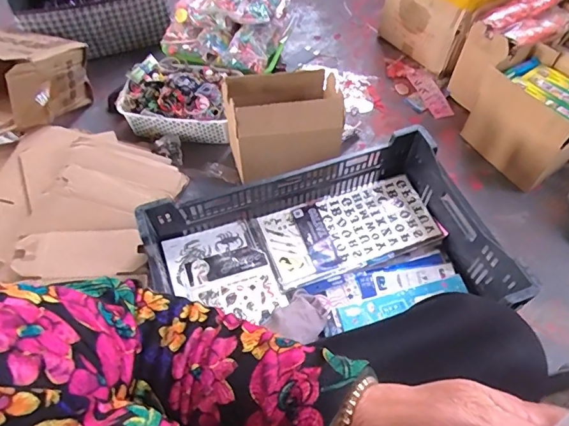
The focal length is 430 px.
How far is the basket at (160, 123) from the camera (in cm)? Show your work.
Opposite edges: (117, 97), (229, 142)
Physical size ≈ 29.9 cm
Size in the image = √((229 − 117)² + (142 − 97)²) = 121 px
Depth = focal length × physical size / size in the image = 430 × 29.9 / 121 = 106.3 cm
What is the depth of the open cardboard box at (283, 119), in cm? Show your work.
Opposite edges: (224, 112), (345, 112)
Physical size ≈ 26.6 cm
Size in the image = 345 − 224 = 121 px
Depth = focal length × physical size / size in the image = 430 × 26.6 / 121 = 94.5 cm
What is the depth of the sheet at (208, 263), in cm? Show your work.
Opposite edges: (169, 277), (263, 251)
Physical size ≈ 19.5 cm
Size in the image = √((263 − 169)² + (277 − 251)²) = 98 px
Depth = focal length × physical size / size in the image = 430 × 19.5 / 98 = 85.6 cm
